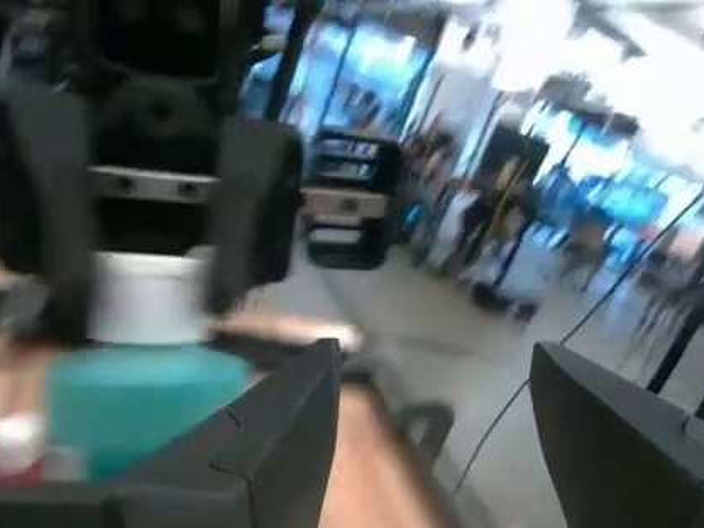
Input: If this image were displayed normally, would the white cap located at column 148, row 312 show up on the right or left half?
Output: left
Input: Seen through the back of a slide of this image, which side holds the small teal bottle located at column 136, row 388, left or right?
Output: right
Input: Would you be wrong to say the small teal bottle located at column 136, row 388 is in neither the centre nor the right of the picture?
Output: no
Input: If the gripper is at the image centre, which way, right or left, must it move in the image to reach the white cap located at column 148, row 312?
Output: left
